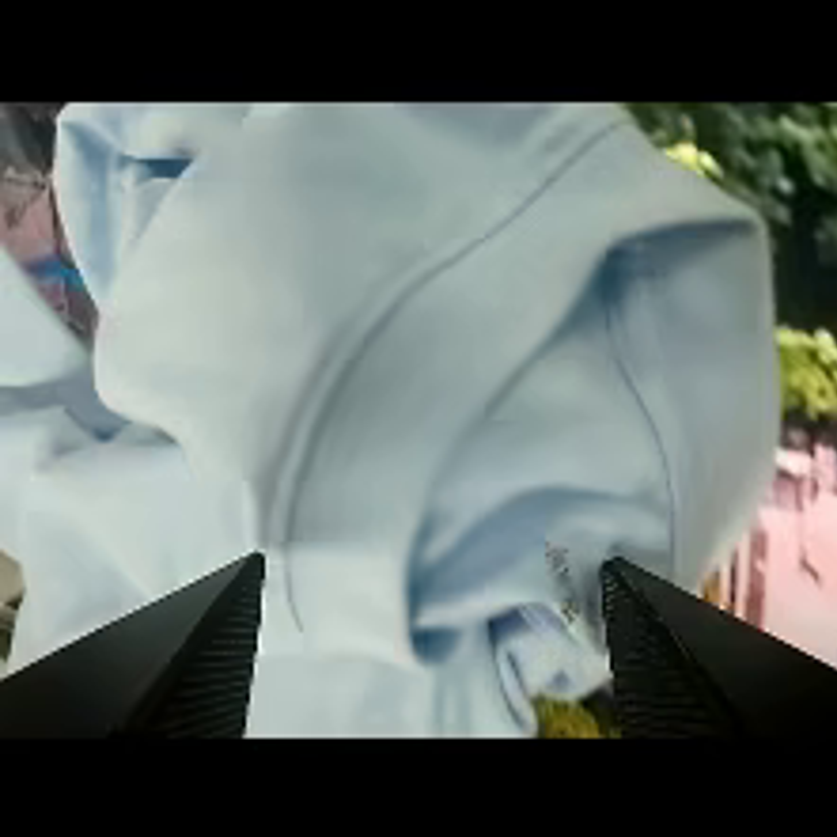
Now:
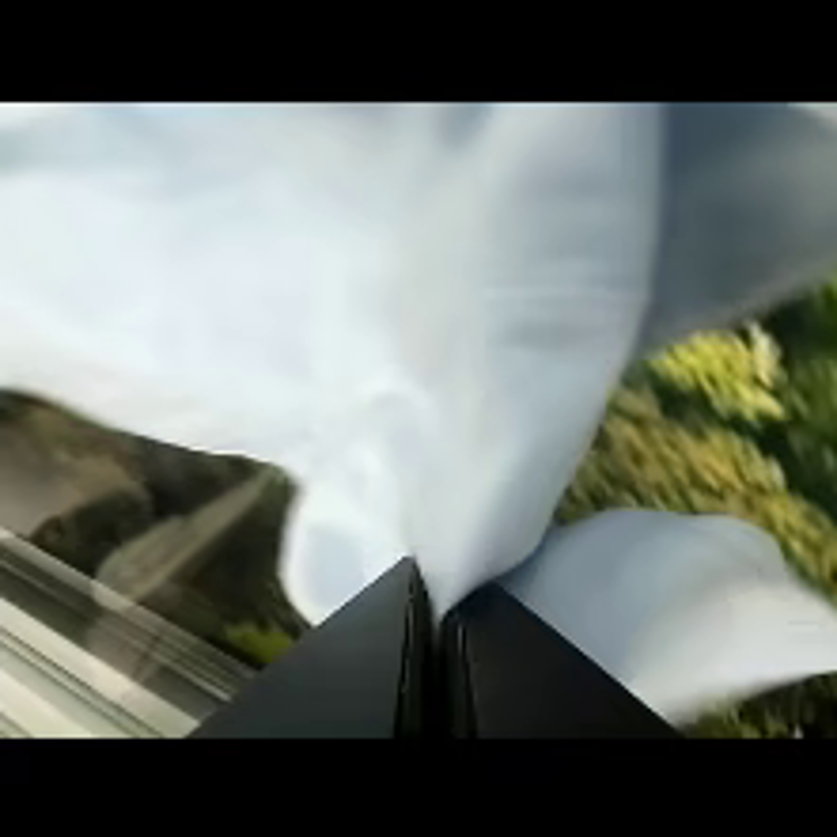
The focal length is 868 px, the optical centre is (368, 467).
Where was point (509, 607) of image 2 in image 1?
on the gripper
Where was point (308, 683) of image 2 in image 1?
on the gripper
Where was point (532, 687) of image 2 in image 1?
on the gripper
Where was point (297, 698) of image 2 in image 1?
on the gripper
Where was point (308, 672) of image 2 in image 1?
on the gripper
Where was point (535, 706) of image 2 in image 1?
on the gripper
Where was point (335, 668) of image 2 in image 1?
on the gripper
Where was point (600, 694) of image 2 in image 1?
on the gripper
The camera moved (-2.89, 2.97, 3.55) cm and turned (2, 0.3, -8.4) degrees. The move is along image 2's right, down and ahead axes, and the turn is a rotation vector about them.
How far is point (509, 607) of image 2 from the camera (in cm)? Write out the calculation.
In image 1: it moves with the camera, so can't triangulate
Estimated depth ~ 14.7 cm
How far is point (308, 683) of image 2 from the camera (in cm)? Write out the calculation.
In image 1: it moves with the camera, so can't triangulate
Estimated depth ~ 11.7 cm
